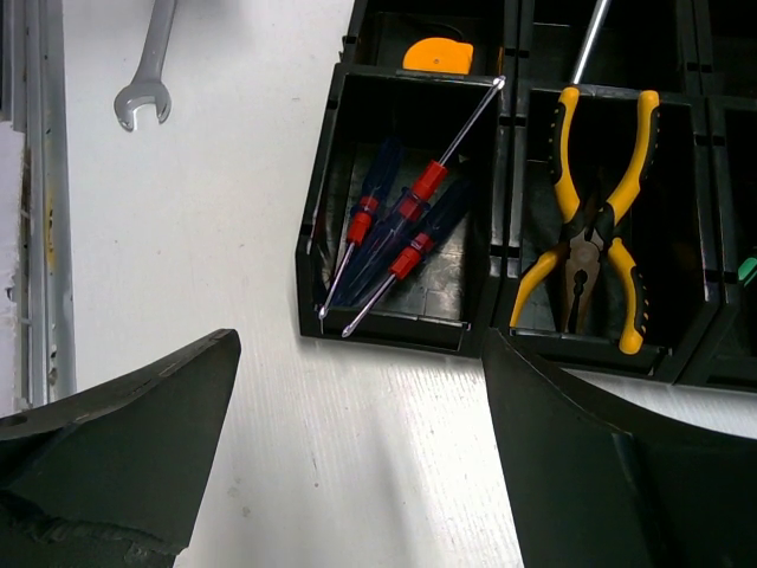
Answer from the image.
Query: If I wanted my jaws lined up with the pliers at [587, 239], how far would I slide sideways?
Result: Right: 142 mm.
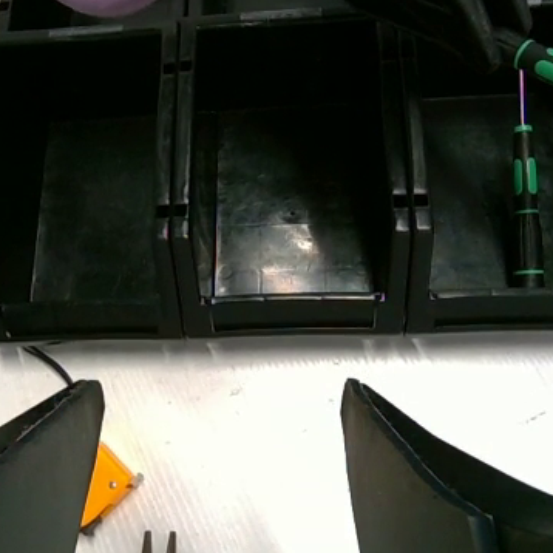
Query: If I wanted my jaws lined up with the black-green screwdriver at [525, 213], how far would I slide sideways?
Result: Right: 166 mm.
